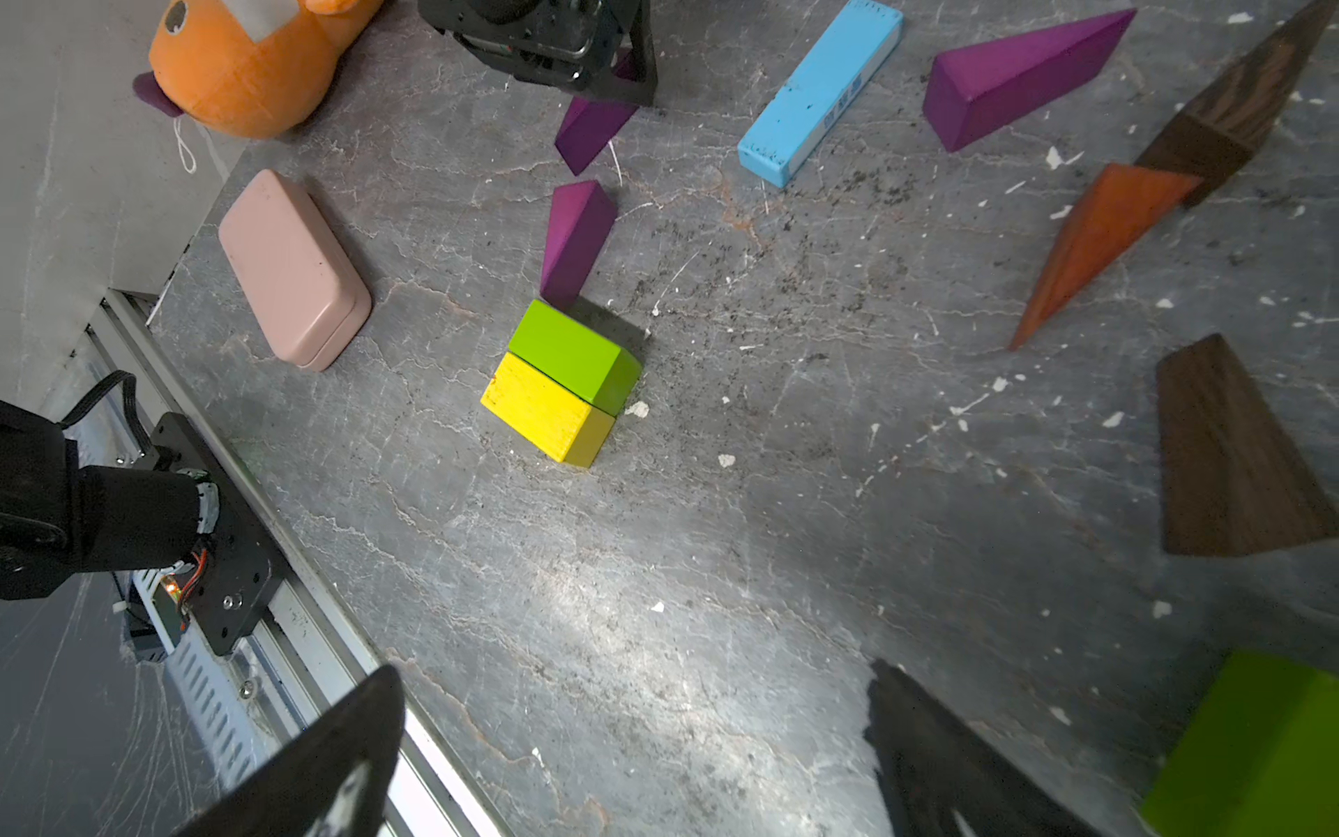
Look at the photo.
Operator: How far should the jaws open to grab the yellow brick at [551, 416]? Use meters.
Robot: 0.029
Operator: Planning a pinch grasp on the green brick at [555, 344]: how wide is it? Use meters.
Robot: 0.029
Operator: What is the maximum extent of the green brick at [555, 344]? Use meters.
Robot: 0.066
